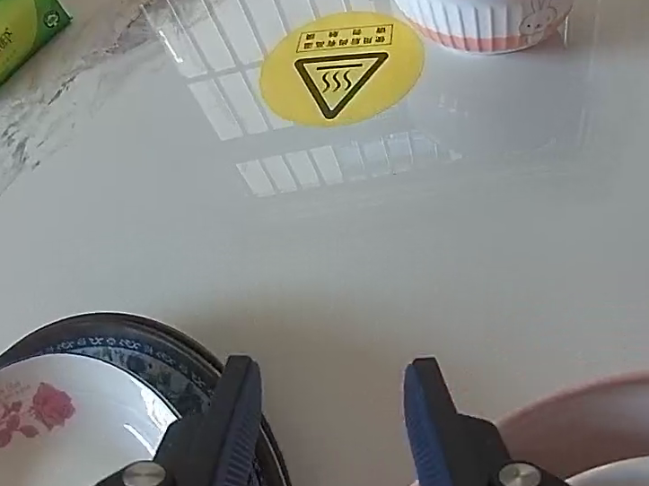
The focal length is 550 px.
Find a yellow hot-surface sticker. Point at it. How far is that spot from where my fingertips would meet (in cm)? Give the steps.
Where the fingertips would meet: at (328, 367), depth ≈ 13.1 cm
Yellow hot-surface sticker: at (341, 67), depth ≈ 30.6 cm
Forward = object depth - fingertip depth = 30.6 - 13.1 = 17.5 cm
Right of the fingertips ≈ 0.7 cm
Down from the fingertips ≈ -12.4 cm
Total distance = √(forward² + right² + down²) = √(17.5² + 0.7² + (-12.4)²) = 21.5 cm
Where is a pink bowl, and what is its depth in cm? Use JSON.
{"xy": [610, 420], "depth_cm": 11.5}
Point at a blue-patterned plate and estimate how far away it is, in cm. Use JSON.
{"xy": [177, 367], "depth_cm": 19.7}
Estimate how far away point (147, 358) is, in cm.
20.0
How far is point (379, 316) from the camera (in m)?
0.225
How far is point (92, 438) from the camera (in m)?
0.205
